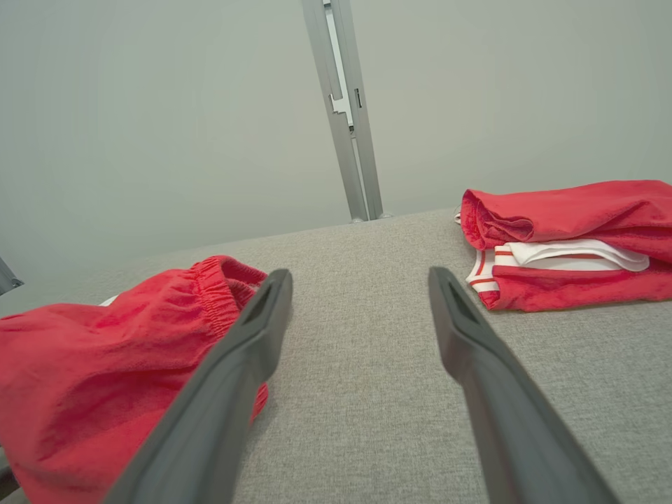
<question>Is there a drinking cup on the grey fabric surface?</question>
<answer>No, there isn't.</answer>
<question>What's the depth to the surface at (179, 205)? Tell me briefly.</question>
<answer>Close to 31.4 in.</answer>
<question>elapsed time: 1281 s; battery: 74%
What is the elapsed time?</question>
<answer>1281 s</answer>
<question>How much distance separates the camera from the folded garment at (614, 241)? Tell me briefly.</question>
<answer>Approximately 9.6 in.</answer>
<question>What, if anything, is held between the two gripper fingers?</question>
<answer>Nothing</answer>
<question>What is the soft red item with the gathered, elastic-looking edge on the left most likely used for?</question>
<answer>It looks like a piece of clothing, which is normally worn on the body.</answer>
